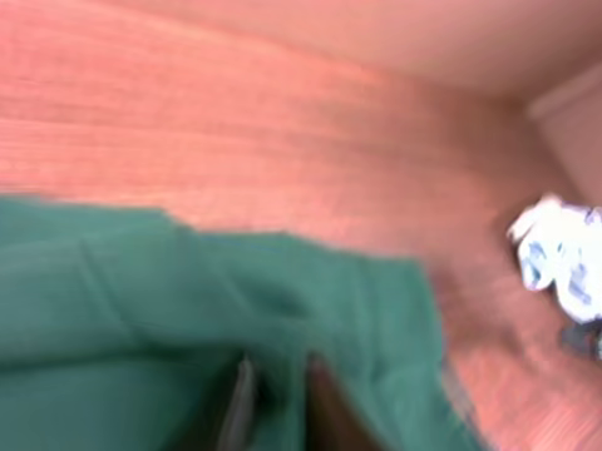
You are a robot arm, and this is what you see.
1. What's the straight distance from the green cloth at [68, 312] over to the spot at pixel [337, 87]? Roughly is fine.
0.29 metres
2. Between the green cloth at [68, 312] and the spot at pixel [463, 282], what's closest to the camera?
The green cloth at [68, 312]
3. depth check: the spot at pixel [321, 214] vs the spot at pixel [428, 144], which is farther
The spot at pixel [428, 144]
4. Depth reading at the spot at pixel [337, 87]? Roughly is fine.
0.36 metres
